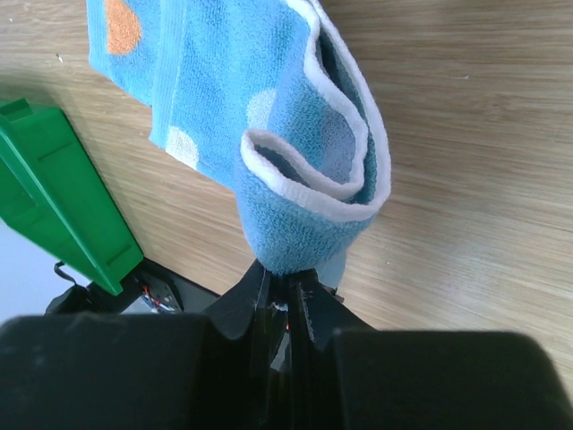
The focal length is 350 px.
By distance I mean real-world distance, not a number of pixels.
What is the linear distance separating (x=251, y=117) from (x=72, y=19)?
0.185 m

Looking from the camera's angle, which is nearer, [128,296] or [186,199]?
[186,199]

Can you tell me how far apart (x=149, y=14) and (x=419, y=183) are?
6.92 inches

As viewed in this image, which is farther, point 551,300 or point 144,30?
point 144,30

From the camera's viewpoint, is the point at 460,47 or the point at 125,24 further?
the point at 125,24

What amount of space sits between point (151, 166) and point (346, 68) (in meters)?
0.249

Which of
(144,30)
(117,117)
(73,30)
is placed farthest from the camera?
(117,117)

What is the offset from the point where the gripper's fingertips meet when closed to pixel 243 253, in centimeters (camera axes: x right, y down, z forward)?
(-3.8, 1.7, 17.4)

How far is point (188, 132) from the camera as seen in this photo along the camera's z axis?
219 mm

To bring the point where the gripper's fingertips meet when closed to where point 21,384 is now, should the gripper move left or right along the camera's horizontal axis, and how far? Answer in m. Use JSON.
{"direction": "left", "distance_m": 0.020}

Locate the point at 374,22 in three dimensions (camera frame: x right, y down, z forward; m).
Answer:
(0.036, -0.079, 0.144)

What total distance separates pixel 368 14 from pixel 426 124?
2.07 inches

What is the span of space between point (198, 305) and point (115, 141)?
0.242 meters

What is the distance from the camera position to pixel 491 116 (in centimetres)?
14.0

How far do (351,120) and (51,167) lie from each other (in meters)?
0.354

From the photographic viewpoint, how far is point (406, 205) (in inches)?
7.46

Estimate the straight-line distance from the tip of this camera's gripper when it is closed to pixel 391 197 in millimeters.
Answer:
78

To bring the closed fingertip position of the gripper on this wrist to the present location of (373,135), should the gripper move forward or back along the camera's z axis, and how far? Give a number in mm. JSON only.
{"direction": "back", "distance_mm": 30}

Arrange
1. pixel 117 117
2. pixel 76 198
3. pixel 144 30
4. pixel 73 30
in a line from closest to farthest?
pixel 144 30 → pixel 73 30 → pixel 117 117 → pixel 76 198

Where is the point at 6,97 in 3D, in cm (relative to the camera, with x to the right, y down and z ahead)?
(-34.8, -14.5, 42.9)

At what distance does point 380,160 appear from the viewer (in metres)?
0.116

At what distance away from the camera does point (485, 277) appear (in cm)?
18.7

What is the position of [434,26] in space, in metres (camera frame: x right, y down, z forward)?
(0.056, -0.072, 0.133)

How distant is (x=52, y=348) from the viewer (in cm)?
3.2

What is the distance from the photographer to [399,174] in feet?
0.592

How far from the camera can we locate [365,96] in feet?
0.401

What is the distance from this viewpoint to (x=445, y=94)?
145 mm
